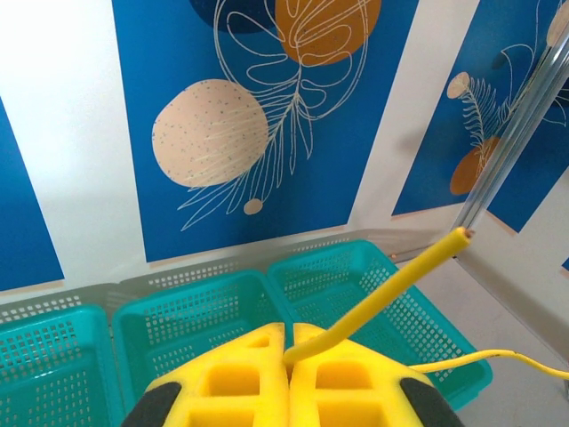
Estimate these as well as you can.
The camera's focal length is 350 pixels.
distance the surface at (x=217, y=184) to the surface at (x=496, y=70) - 575 millimetres
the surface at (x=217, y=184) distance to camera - 565 millimetres
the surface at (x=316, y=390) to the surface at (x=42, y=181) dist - 507 millimetres
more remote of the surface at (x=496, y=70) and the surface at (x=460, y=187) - The surface at (x=460, y=187)
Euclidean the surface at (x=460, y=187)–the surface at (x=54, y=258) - 868 millimetres
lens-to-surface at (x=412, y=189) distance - 790 millimetres
